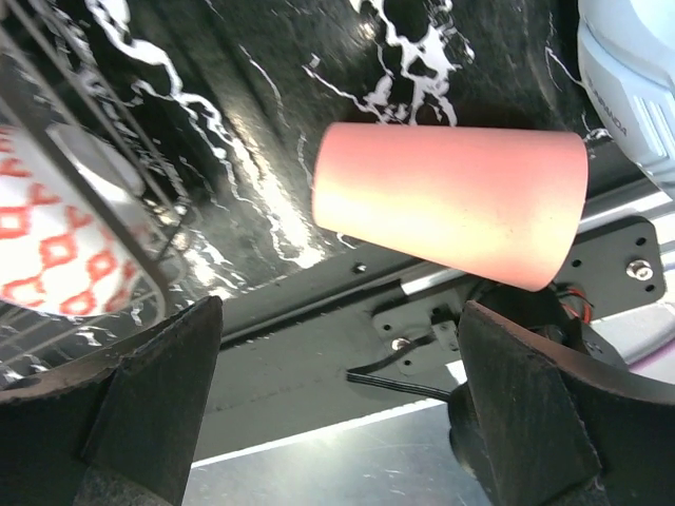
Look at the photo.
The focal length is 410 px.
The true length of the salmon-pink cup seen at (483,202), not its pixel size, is 0.128 m.
